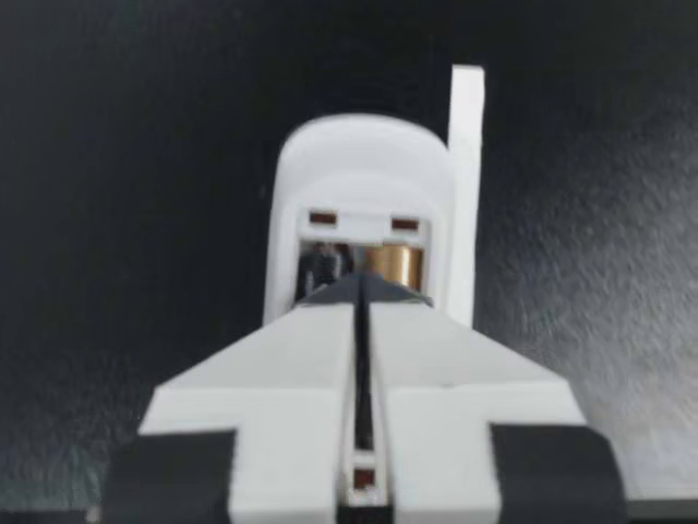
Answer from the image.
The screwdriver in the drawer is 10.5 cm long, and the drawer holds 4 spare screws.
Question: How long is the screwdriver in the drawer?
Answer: 10.5 cm

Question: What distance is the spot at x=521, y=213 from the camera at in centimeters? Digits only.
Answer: 18.9

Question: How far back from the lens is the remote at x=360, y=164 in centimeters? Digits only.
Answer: 17.2

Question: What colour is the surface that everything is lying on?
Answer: Black

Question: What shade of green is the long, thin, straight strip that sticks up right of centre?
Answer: It isn't green; it's white

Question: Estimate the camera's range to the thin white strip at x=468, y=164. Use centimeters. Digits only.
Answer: 18.9

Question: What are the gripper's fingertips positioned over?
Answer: A white device with an open compartment

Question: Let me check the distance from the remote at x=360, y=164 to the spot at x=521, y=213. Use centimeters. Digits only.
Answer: 4.8

